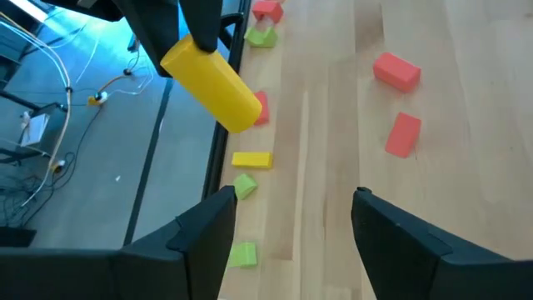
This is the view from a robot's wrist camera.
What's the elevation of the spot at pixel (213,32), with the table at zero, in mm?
300
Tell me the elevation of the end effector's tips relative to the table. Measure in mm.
282
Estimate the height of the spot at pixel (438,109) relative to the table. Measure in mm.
0
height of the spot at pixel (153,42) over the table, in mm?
307
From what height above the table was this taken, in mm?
384
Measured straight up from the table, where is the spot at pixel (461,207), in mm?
0
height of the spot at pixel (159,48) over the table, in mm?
303
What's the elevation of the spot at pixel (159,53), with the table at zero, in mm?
302
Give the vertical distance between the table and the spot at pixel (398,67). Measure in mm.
27
